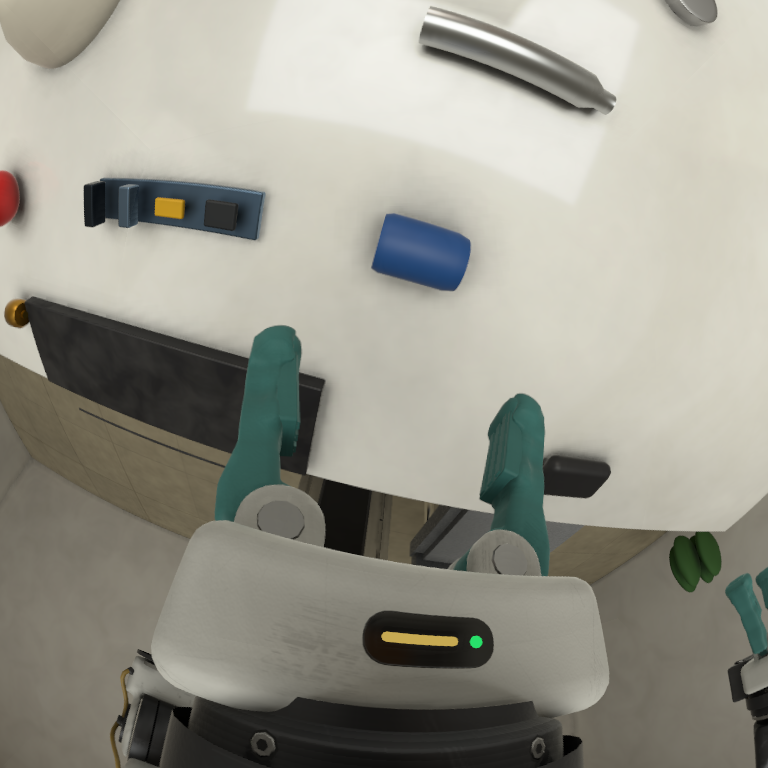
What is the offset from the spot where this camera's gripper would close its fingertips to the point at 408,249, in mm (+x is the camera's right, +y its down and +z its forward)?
(9, -85, 85)

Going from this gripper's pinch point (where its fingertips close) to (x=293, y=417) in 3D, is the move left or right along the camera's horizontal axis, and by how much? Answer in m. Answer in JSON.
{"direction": "left", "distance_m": 0.029}

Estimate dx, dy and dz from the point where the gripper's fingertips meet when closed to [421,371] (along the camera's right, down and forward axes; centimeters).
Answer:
(2.8, -1.1, 19.3)

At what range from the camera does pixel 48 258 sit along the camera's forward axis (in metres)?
0.255

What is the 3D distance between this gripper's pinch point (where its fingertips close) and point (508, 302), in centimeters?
18.5

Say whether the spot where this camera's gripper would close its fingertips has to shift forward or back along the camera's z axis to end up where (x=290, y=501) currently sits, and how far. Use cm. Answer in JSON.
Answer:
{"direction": "back", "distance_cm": 5.7}

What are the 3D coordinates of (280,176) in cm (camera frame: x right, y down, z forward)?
(-7.7, -15.5, 21.9)

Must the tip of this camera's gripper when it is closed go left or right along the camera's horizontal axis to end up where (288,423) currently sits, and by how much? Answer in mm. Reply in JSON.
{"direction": "left", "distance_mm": 31}

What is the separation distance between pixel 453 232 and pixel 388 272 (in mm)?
53

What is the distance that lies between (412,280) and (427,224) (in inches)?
1.58

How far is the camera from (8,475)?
74.97 inches

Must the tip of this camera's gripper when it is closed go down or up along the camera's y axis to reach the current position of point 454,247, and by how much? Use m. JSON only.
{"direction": "up", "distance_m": 0.088}

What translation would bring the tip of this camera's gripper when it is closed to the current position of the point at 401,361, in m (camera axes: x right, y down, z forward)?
(0.009, -0.020, 0.188)

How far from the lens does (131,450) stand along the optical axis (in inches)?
70.37

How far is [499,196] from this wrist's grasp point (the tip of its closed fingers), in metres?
0.182

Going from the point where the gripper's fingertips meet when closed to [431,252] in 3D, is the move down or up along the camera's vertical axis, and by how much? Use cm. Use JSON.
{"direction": "up", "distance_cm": 8.4}

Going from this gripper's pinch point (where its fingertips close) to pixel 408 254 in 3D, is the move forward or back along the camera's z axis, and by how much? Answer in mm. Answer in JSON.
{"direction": "forward", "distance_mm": 87}

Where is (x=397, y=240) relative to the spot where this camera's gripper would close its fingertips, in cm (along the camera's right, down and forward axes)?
(0.2, -9.0, 8.3)

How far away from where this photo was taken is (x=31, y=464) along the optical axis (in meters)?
2.221

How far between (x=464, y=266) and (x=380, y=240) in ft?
0.187
